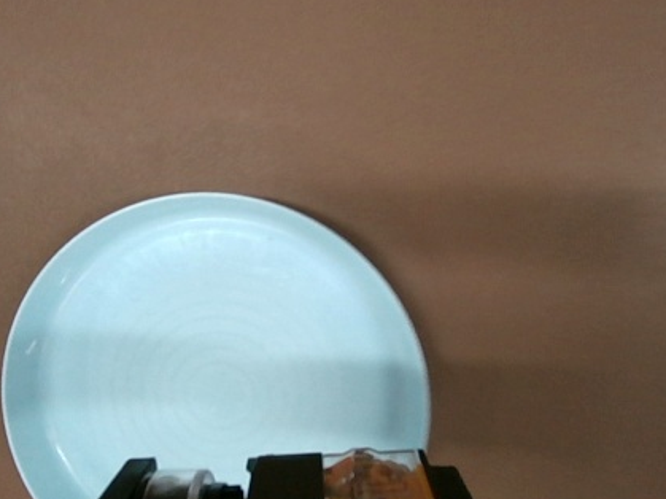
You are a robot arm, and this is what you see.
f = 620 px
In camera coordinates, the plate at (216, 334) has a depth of 27.0 centimeters.
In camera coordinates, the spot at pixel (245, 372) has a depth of 27.1 centimeters.
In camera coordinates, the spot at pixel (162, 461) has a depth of 27.7 centimeters.
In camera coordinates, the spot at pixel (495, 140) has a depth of 26.2 centimeters.
